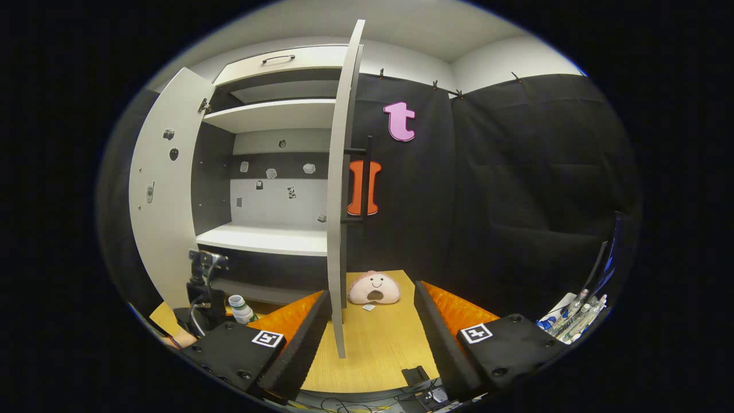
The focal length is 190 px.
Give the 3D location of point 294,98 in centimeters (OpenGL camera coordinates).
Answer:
(-32.6, 57.0, -62.2)

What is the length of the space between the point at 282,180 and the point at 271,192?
7.7 centimetres

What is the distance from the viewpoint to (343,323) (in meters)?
0.55

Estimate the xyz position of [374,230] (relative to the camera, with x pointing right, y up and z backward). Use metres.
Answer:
(0.040, -0.123, -1.031)

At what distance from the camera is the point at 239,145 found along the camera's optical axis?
2.069 ft

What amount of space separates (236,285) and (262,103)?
69.9 cm

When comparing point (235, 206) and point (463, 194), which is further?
point (463, 194)

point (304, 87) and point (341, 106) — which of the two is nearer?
point (341, 106)

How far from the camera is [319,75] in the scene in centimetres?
44.8

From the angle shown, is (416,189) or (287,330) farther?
(416,189)

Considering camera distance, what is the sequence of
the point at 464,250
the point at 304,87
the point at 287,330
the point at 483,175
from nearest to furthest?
1. the point at 287,330
2. the point at 304,87
3. the point at 483,175
4. the point at 464,250

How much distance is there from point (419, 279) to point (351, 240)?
557mm

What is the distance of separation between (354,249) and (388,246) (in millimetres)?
203

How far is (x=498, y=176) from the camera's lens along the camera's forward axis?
0.81 m

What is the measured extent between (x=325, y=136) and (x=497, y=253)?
109.7 cm

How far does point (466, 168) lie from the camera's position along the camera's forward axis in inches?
39.10

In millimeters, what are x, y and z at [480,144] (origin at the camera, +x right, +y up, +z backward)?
(682, 459, -890)

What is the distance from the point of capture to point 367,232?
1.03 m

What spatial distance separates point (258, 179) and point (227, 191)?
16.3 cm

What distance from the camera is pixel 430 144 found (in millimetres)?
996

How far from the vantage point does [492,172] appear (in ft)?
2.77

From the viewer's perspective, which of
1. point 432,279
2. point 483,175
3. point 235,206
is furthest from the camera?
point 432,279

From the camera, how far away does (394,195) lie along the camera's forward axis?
1.02m
